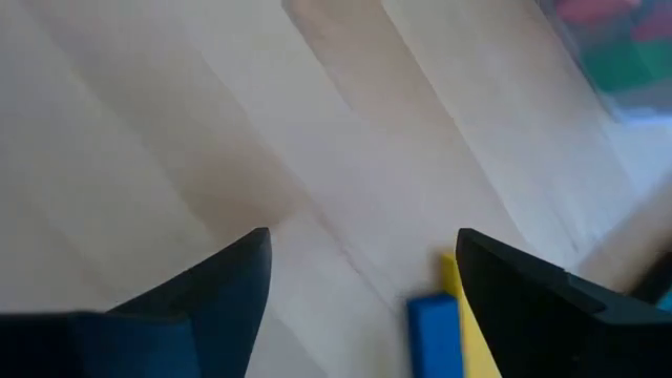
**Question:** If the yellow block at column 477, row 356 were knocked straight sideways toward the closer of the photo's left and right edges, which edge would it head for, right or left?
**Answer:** Right

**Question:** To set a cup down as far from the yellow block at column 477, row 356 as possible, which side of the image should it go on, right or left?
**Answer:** Left

